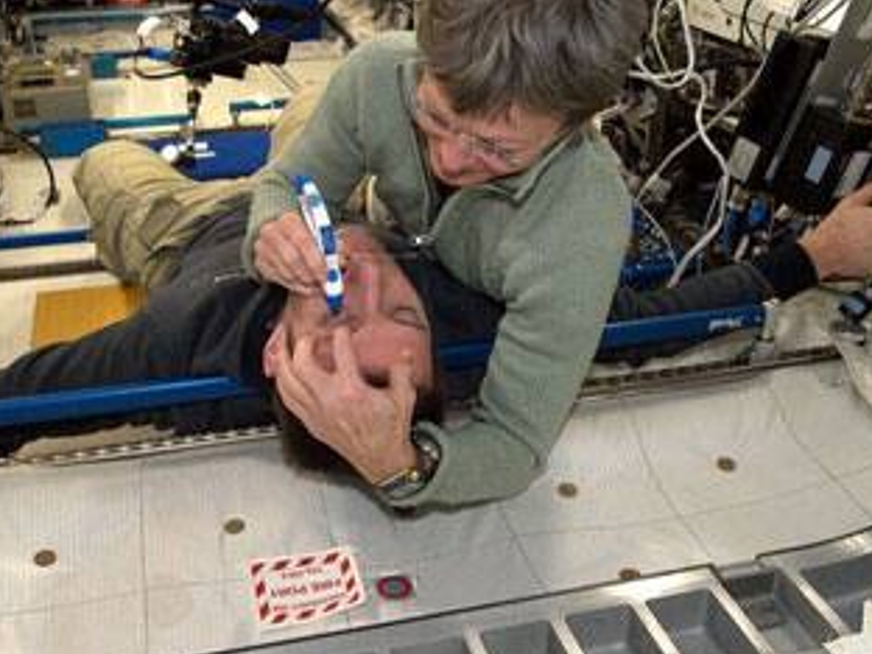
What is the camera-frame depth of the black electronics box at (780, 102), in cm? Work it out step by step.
Edges: (804, 32), (740, 184)
True span across the view ≈ 35.4 cm
Span in pixels = sqrt((804 - 740)^2 + (184 - 32)^2) = 165 px
Focal length ≈ 1030 px
Distance = focal length * true span / span in pixels = 1030 * 35.4 / 165 = 221.0 cm
